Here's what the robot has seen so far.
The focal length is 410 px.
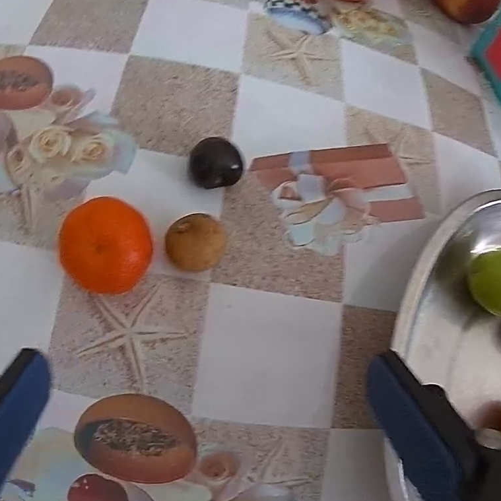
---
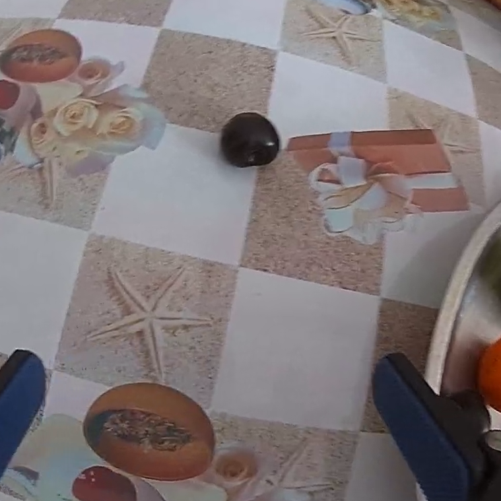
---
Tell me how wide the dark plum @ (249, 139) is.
1.1 inches
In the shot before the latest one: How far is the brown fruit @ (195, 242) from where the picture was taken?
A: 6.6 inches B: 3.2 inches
A
